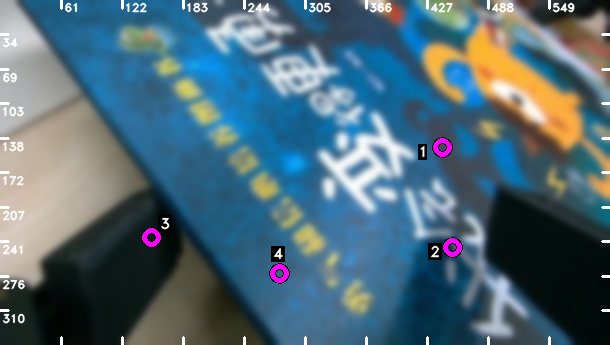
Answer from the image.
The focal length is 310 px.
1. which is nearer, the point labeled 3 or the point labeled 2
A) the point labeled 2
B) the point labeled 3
B)
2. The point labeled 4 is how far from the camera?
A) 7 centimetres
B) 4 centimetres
A)
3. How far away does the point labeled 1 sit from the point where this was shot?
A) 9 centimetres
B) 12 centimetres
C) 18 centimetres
B)
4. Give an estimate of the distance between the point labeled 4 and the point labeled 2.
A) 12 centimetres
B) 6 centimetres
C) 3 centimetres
B)
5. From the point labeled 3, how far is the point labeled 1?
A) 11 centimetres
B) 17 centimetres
A)
